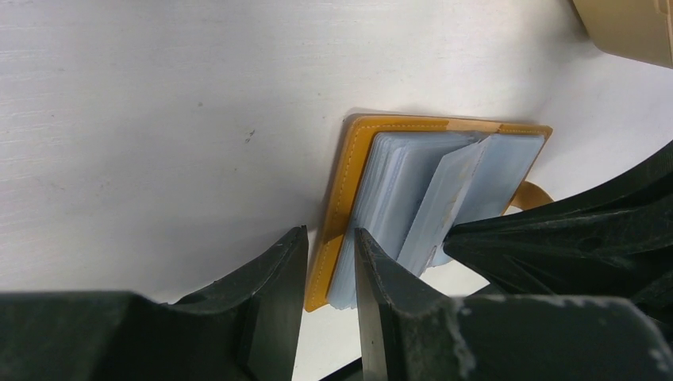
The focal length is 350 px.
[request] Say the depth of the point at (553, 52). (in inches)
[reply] I'd estimate 7.2 inches.
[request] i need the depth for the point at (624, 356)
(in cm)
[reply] 3.0 centimetres.
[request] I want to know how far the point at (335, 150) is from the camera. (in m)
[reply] 0.137 metres.
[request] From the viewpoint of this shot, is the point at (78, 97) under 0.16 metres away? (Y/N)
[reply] Y
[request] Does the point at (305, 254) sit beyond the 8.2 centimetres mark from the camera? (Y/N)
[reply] Y
